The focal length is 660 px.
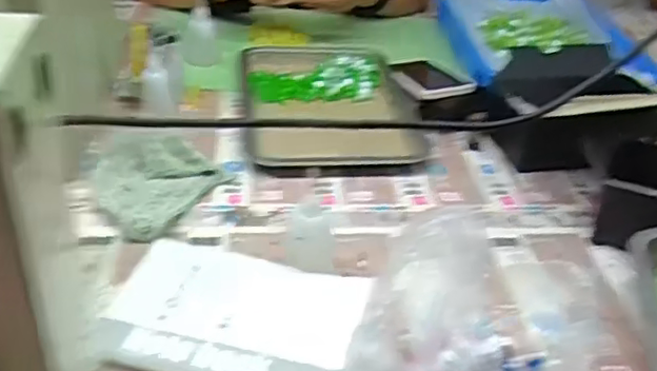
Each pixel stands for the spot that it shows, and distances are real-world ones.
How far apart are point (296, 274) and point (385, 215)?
132 millimetres

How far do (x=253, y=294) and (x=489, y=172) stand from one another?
0.320m

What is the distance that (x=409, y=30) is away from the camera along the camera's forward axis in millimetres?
1059

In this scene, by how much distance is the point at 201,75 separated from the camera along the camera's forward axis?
874 mm

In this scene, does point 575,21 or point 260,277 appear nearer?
point 260,277

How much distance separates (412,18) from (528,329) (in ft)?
2.189

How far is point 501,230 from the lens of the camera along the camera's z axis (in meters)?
0.652

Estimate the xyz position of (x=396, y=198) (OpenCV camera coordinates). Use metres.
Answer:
(0.070, 0.014, 0.678)

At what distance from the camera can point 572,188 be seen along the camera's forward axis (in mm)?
695

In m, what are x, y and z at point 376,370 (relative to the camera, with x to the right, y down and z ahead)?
(0.033, 0.128, 0.455)

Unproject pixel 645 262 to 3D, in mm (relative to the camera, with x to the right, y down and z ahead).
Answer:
(263, 64, 545)

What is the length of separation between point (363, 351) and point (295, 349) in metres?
0.056

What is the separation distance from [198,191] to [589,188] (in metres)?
0.403

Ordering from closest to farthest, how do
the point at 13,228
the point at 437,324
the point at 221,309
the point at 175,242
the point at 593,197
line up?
the point at 13,228 < the point at 437,324 < the point at 221,309 < the point at 175,242 < the point at 593,197

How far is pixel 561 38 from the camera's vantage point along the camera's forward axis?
3.215 ft

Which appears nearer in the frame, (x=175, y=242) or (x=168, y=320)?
(x=168, y=320)

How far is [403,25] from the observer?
1061 mm

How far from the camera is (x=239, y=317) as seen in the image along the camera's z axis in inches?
20.34

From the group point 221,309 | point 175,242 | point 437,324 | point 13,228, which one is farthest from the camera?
point 175,242

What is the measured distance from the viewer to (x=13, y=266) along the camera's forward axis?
10.22 inches

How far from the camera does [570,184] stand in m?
0.698

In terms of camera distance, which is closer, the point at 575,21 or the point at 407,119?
the point at 407,119

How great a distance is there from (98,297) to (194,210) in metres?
0.143
